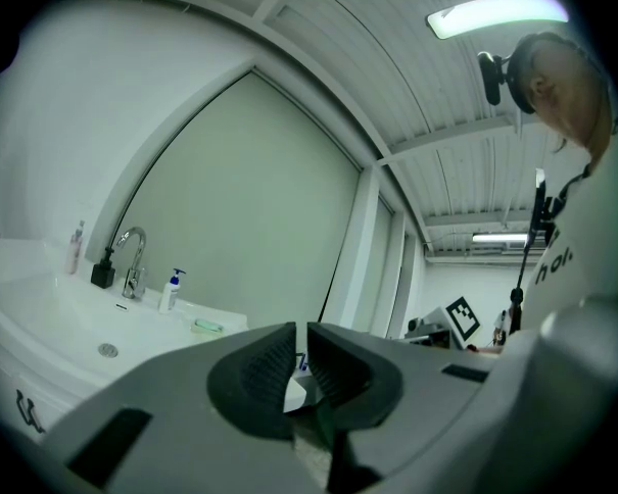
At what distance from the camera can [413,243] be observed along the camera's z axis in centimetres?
250.5

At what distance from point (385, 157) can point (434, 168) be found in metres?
0.709

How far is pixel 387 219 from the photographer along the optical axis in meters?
2.082

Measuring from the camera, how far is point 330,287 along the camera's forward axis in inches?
53.53

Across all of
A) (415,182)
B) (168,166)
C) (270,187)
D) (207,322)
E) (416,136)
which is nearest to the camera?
(207,322)

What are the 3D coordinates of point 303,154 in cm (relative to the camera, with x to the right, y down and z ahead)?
(-3.7, -75.1, 114.9)

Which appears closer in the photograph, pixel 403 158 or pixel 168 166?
pixel 168 166

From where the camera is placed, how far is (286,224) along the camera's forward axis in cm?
105.8

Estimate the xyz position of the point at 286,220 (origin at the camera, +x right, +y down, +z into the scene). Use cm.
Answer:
(-15.6, -18.1, 105.8)

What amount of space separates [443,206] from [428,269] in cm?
162.7

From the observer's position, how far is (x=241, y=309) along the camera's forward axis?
85.7cm

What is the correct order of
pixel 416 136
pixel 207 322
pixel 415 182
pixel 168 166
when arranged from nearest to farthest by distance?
pixel 207 322
pixel 168 166
pixel 416 136
pixel 415 182

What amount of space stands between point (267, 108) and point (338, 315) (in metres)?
1.732

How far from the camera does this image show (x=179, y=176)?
62.1 centimetres

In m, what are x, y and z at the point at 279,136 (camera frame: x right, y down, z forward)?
(-0.214, -0.828, 0.999)

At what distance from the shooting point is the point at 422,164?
60.68 inches

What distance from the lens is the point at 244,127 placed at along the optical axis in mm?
830

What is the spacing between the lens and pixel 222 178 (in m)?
0.772

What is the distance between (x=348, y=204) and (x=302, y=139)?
753 millimetres

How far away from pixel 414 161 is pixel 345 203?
43.31 inches

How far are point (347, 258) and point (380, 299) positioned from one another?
37.03 inches

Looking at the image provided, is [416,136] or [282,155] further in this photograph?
[416,136]

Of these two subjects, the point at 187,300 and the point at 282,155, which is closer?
the point at 187,300
